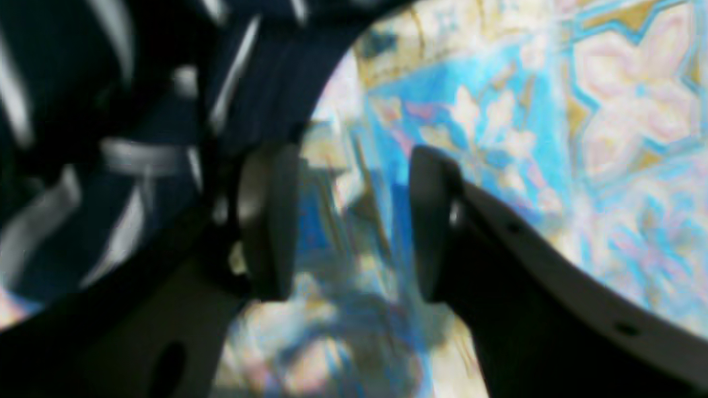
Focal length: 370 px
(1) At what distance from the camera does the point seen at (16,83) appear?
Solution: Looks like 113 millimetres.
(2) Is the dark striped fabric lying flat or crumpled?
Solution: Crumpled, with folds
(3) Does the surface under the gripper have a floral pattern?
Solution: Yes, it is printed with flowers.
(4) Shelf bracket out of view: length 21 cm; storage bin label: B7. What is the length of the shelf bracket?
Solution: 21 cm
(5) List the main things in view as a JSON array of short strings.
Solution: ["dark fabric with light stripes", "floral patterned cloth or covering", "two black gripper fingers"]
